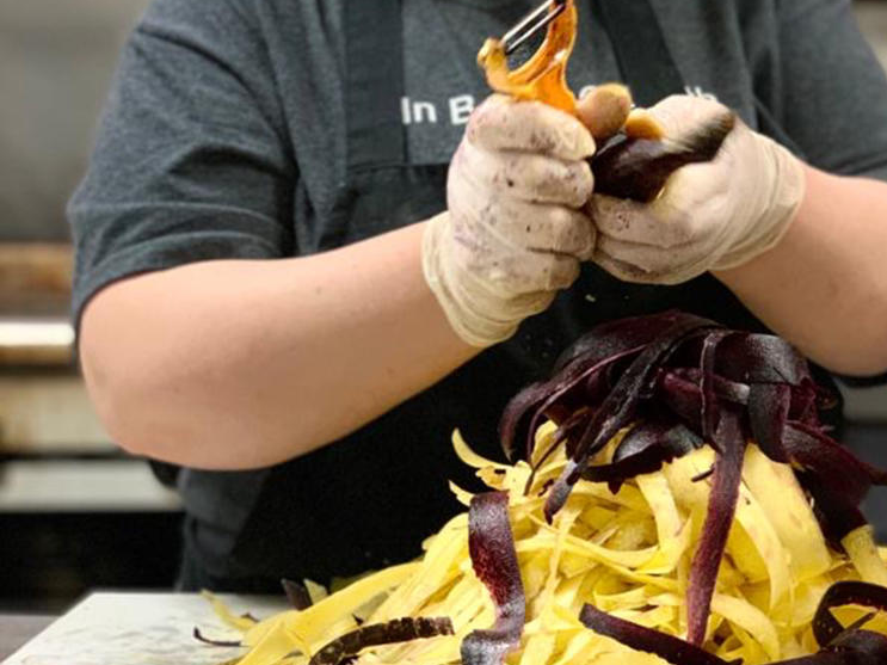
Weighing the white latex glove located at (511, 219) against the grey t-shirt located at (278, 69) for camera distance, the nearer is the white latex glove.
